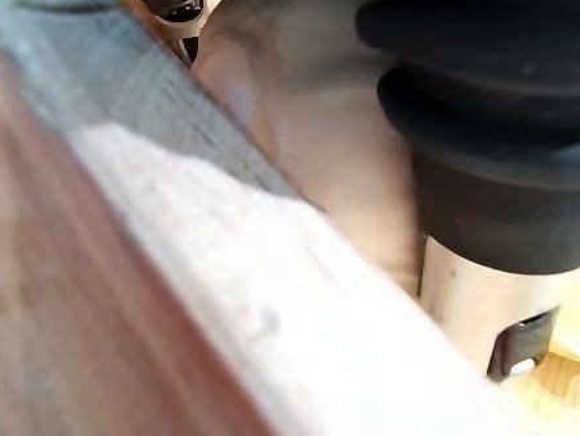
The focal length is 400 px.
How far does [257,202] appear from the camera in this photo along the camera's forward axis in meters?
0.048

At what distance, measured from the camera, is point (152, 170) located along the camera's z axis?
49mm

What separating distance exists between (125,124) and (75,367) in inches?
1.51

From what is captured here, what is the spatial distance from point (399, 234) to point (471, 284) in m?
0.015

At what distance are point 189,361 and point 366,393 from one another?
0.019m

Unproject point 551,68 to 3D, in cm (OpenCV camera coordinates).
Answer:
(3.1, -1.8, 4.5)

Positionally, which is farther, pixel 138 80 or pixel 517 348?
pixel 517 348

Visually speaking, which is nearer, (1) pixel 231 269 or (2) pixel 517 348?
(1) pixel 231 269

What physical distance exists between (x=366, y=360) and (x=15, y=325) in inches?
2.61

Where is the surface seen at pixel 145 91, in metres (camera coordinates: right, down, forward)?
(-0.019, -0.017, 0.054)

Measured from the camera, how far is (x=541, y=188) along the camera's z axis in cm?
5.7

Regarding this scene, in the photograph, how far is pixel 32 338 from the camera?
0.233ft

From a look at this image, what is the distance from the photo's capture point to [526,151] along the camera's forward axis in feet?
0.177

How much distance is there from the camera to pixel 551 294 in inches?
2.62

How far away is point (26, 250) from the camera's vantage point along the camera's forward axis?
0.063 meters

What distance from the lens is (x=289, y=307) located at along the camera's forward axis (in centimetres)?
4.3

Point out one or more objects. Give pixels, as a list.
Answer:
- pale cabbage stem [311, 129]
